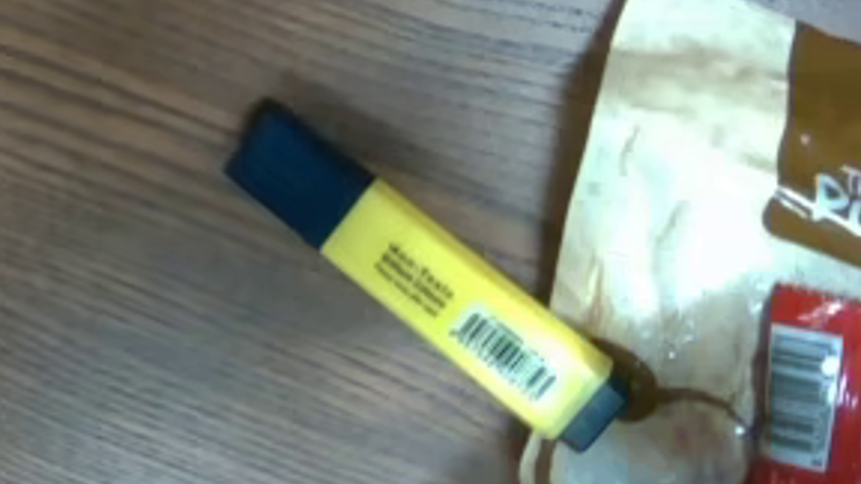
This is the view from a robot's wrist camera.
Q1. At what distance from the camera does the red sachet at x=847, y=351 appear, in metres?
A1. About 0.227 metres.

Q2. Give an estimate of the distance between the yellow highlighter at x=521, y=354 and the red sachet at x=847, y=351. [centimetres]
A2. About 7.5 centimetres.

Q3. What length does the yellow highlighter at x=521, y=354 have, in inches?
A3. About 4.6 inches.

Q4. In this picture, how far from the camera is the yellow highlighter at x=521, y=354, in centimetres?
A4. About 24.3 centimetres.

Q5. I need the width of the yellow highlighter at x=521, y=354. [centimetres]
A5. About 2.4 centimetres.

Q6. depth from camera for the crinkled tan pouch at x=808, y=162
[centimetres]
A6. About 23.2 centimetres.

